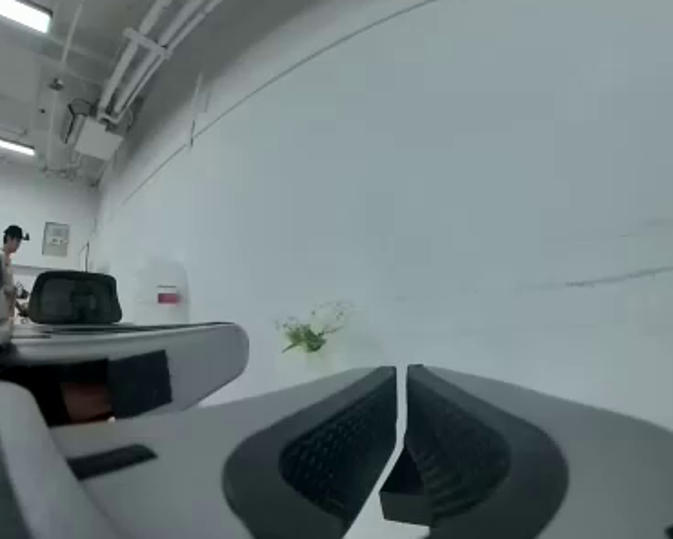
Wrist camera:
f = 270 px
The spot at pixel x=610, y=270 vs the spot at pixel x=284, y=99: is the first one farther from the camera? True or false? False
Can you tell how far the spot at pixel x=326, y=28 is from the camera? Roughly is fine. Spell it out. Thirty-seven inches
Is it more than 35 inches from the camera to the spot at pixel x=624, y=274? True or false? False
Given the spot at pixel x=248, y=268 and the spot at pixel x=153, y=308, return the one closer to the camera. The spot at pixel x=248, y=268
